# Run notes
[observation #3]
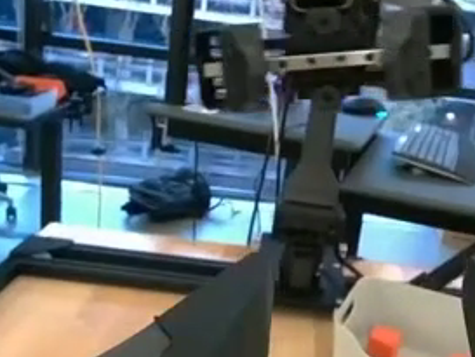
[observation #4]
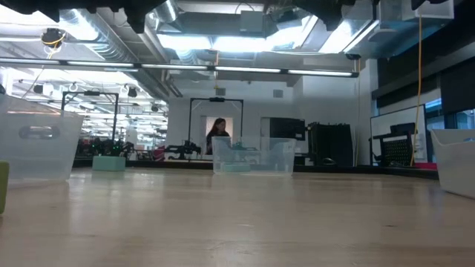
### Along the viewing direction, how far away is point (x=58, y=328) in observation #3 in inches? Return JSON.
{"estimate_in": 26.3}

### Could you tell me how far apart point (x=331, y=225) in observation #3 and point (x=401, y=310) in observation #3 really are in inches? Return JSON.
{"estimate_in": 5.3}

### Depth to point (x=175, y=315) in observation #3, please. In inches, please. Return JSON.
{"estimate_in": 3.1}

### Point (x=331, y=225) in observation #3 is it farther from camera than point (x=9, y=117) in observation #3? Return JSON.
{"estimate": false}

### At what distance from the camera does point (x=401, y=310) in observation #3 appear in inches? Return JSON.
{"estimate_in": 25.7}

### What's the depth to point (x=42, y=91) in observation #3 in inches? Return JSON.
{"estimate_in": 87.0}

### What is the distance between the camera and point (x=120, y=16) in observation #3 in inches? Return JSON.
{"estimate_in": 138.1}

